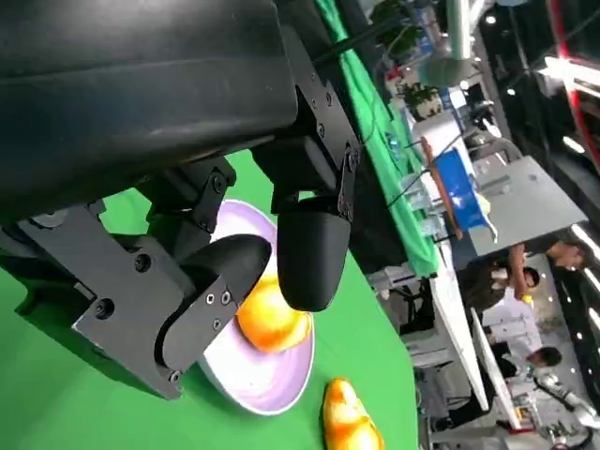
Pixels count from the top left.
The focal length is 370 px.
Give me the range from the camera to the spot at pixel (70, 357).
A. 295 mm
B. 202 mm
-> B
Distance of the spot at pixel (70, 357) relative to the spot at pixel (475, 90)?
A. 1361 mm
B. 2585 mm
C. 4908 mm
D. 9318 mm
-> C
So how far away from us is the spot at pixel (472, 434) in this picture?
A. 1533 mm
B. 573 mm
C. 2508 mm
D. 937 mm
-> C
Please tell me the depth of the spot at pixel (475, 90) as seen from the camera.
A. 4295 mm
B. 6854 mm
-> A
